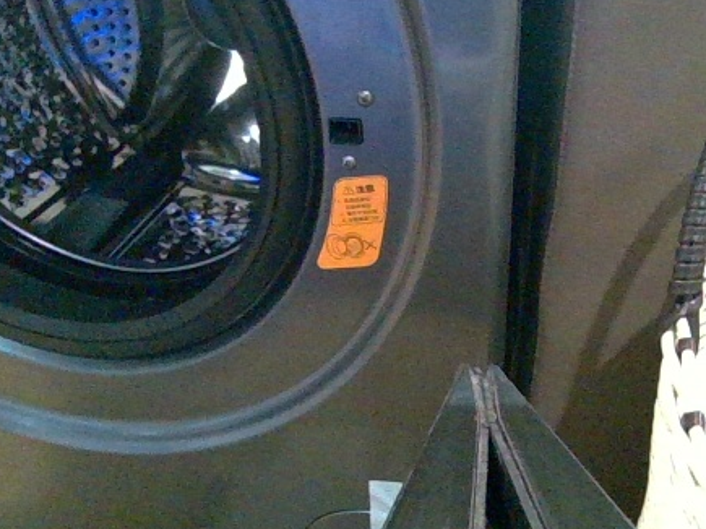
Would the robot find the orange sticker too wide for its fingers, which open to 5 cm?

no

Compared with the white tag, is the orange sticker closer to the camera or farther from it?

farther

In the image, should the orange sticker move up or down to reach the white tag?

down

